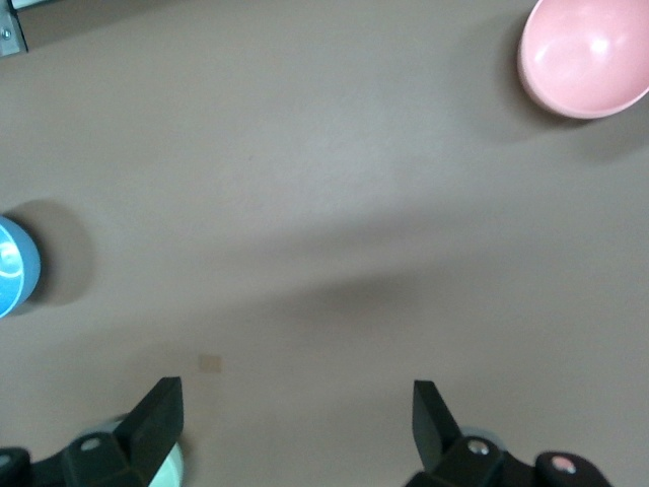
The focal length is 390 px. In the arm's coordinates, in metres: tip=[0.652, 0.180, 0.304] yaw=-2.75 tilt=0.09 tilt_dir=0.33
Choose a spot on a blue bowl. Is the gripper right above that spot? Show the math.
Blue bowl: at (18, 253)
Spot straight below the gripper: (337, 266)
Error right in the picture ≈ -0.362 m
Error up in the picture ≈ 0.024 m
Picture right, in the arm's axes = (cos(yaw), sin(yaw)) = (cos(-2.75), sin(-2.75)) = (-0.924, -0.382)
Picture up, in the arm's axes = (-sin(yaw), cos(yaw)) = (0.382, -0.924)
Move = error right * picture right + error up * picture up = -0.362 * (-0.924, -0.382) + 0.024 * (0.382, -0.924) = (0.344, 0.116) m
Target = tip + move = (0.652, 0.180) + (0.344, 0.116) = (0.996, 0.296) m
Length of the move = sqrt(0.344^2 + 0.116^2) = 0.363 m
Lined up (within 0.02 m)? 0.363 >= 0.02, so no
